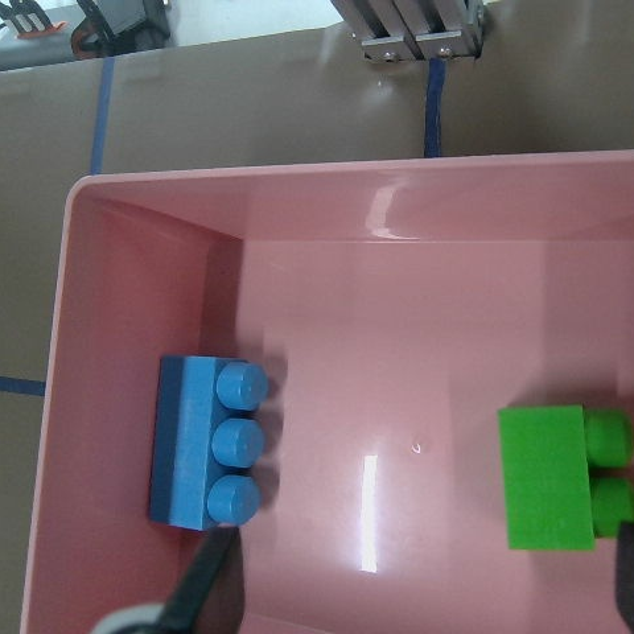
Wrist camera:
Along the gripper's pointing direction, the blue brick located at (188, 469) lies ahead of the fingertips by 177 mm.
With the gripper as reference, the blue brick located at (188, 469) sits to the left.
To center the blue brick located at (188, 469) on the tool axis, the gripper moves 119 mm to the left and 47 mm down.
